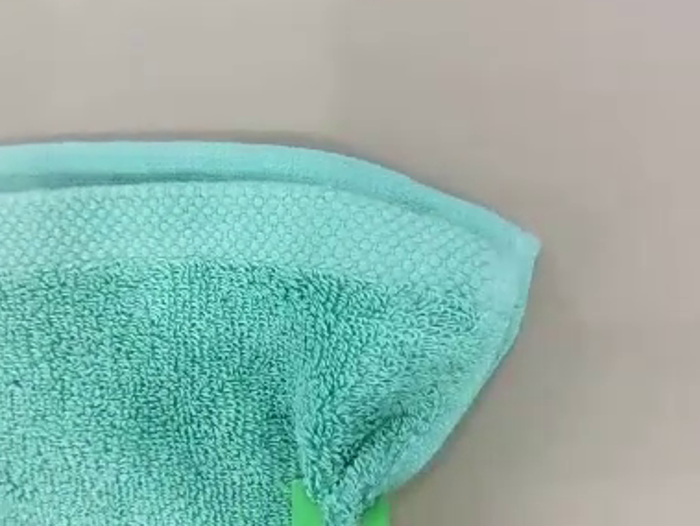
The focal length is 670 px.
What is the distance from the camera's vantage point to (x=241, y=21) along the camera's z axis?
145 mm

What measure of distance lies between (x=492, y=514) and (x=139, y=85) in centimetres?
13.6

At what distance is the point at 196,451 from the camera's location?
0.14m

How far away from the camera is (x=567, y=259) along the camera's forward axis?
15.5 centimetres

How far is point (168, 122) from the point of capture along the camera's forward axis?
0.15 metres

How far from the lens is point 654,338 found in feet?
0.52

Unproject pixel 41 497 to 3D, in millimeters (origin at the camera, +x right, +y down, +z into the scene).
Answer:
(-74, 55, 141)

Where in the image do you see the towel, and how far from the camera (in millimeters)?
(82, 382), 138 millimeters

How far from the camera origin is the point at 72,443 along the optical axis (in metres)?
0.14

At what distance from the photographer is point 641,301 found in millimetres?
157

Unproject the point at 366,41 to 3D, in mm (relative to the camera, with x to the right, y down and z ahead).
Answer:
(4, -51, 147)

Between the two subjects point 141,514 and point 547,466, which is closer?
point 141,514

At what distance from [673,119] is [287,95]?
0.09m

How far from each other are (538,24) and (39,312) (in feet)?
0.43

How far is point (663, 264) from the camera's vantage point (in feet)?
0.51

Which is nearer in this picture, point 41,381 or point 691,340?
point 41,381

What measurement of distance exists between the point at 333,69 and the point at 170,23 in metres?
0.04
